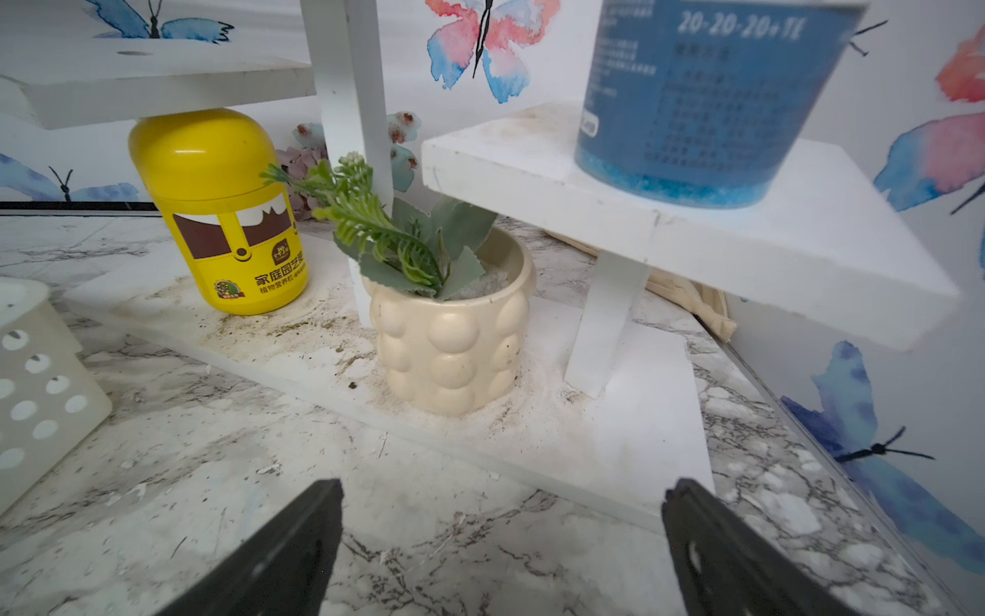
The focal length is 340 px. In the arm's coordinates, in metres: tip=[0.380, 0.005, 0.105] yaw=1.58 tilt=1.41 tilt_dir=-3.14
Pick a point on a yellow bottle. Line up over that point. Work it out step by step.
Yellow bottle: pixel (200, 155)
Where the gripper would land: below the picture
Offset right in the picture ≈ -0.168 m
Offset up in the picture ≈ 0.148 m
Picture right, in the arm's axes = (cos(yaw), sin(yaw)) = (cos(1.58), sin(1.58)) = (-0.009, 1.000)
Picture up, in the arm's axes = (-sin(yaw), cos(yaw)) = (-1.000, -0.009)
Move = offset right × picture right + offset up × picture up = -0.168 × (-0.009, 1.000) + 0.148 × (-1.000, -0.009) = (-0.146, -0.169) m
Target = tip + move = (0.380, 0.005) + (-0.146, -0.169) = (0.234, -0.164) m
Distance to move = √((-0.146)² + (-0.169)²) = 0.223 m
Already lined up (within 0.02 m)? 0.223 ≥ 0.02, so no
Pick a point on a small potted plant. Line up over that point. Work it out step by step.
Small potted plant: pixel (449, 281)
Where the gripper would land: below the picture
Offset right in the picture ≈ -0.024 m
Offset up in the picture ≈ 0.090 m
Picture right, in the arm's axes = (cos(yaw), sin(yaw)) = (cos(1.58), sin(1.58)) = (-0.009, 1.000)
Picture up, in the arm's axes = (-sin(yaw), cos(yaw)) = (-1.000, -0.009)
Move = offset right × picture right + offset up × picture up = -0.024 × (-0.009, 1.000) + 0.090 × (-1.000, -0.009) = (-0.090, -0.025) m
Target = tip + move = (0.380, 0.005) + (-0.090, -0.025) = (0.290, -0.020) m
Distance to move = √((-0.090)² + (-0.025)²) = 0.093 m
Already lined up (within 0.02 m)? 0.093 ≥ 0.02, so no
